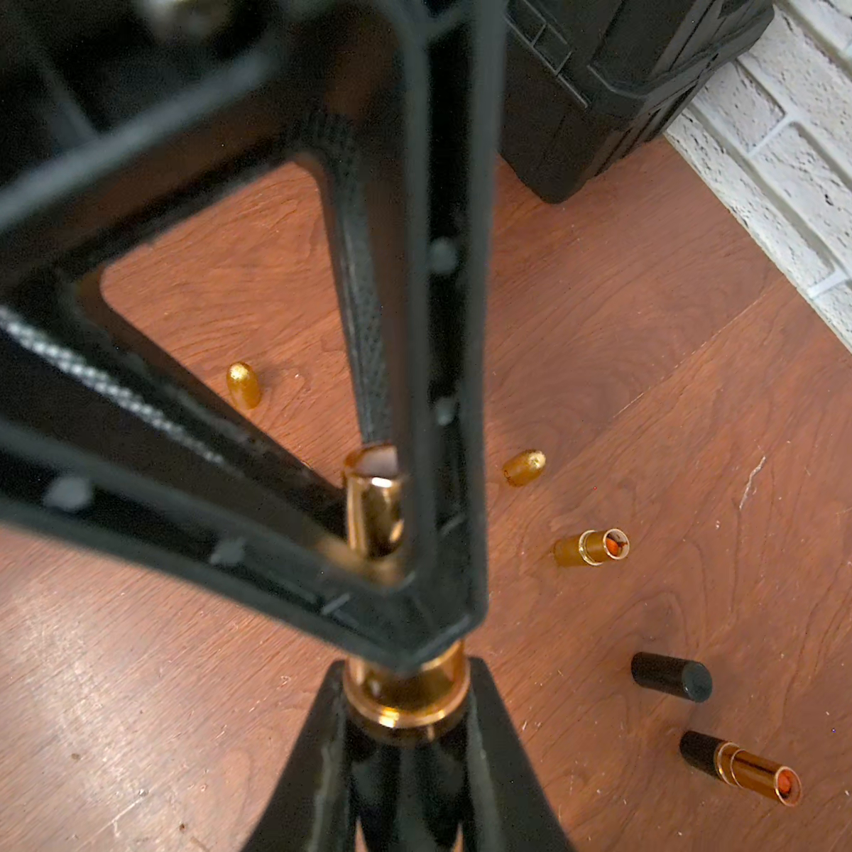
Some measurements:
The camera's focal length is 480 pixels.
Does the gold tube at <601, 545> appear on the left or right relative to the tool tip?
right
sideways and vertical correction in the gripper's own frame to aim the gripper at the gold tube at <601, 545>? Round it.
11 cm to the right; 10 cm down
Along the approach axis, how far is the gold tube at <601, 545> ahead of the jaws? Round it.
around 16 cm
